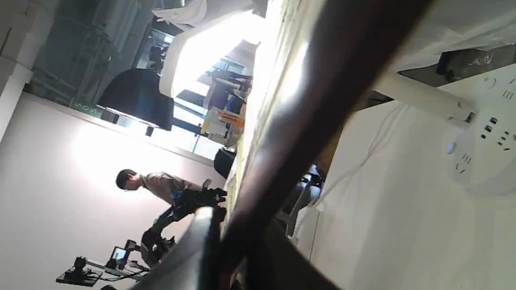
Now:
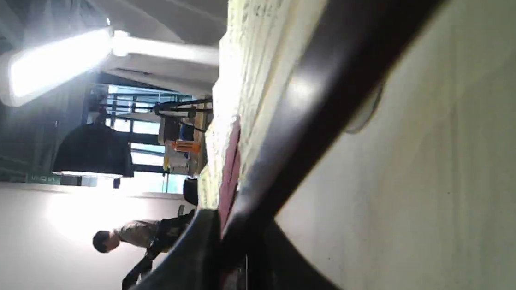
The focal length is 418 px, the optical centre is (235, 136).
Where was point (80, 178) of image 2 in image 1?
[117, 116]
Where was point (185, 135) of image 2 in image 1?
[232, 107]
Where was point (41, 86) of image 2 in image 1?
[193, 73]
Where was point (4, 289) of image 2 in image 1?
[25, 200]
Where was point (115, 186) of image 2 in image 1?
[148, 134]
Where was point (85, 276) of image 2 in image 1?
[100, 210]
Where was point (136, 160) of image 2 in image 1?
[176, 115]
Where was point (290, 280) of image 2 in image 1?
on the gripper
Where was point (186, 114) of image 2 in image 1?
[238, 86]
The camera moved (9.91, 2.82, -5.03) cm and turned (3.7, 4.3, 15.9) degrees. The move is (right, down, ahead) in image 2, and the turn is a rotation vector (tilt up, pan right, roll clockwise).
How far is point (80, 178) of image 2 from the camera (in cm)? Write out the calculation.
In image 1: (117, 116)
Lens distortion: small
Corrected for the turn = (117, 116) rotated by (-3.7, -4.3, -15.9) degrees = (85, 181)
Shift in x = 85 − 80 = 5 px, too small to triangulate
Depth by eye ≈ 444.7 cm
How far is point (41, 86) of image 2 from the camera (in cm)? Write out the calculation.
In image 1: (193, 73)
Lens distortion: small
Corrected for the turn = (193, 73) rotated by (-3.7, -4.3, -15.9) degrees = (150, 118)
Shift in x = 150 − 41 = 109 px
Pixels from centre = 150 − 235 = -85 px
Depth = (focal length × move right − pixels from centre × move ahead) ÷ shift = (418 × 9.91 − (-85) × (-5.03)) ÷ 109 = (4142.38 − 427.55) ÷ 109 = 3714.83 ÷ 109 = 34.1 cm
